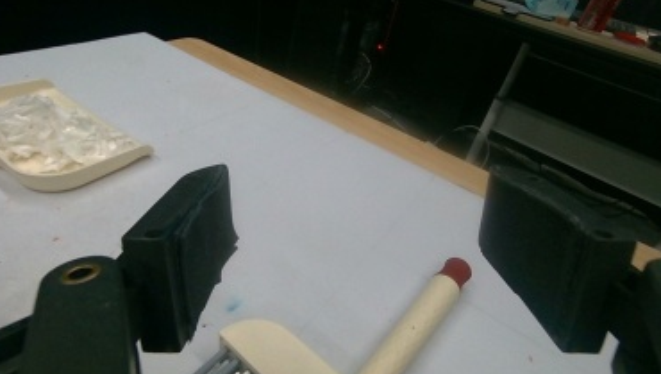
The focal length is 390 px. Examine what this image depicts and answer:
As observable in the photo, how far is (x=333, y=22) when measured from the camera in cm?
151.0

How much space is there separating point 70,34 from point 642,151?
1844mm

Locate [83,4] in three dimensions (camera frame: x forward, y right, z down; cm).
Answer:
(98.2, -64.3, -47.3)

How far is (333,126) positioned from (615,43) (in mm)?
883

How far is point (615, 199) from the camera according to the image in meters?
1.69

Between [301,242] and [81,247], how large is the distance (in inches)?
6.24

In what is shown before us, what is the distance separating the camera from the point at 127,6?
1093 mm

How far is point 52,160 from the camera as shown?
0.32 m

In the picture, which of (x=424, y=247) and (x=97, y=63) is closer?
(x=424, y=247)

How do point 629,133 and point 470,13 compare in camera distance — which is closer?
point 470,13

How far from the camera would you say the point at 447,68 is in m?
1.71

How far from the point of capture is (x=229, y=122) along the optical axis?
0.44 m

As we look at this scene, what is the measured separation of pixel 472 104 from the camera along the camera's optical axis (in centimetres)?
166.5

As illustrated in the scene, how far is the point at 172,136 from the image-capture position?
39.8 centimetres

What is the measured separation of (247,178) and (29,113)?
194 millimetres

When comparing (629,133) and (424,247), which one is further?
(629,133)

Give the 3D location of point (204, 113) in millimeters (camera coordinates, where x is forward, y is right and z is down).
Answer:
(447, -146, -85)
